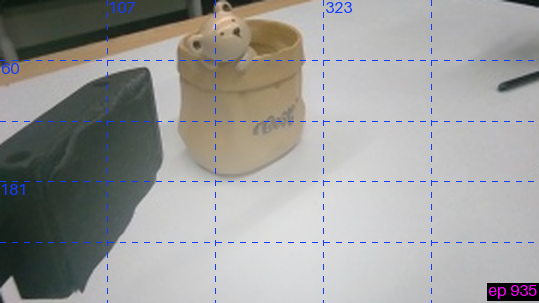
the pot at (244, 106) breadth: 7cm.
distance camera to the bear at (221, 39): 22cm.
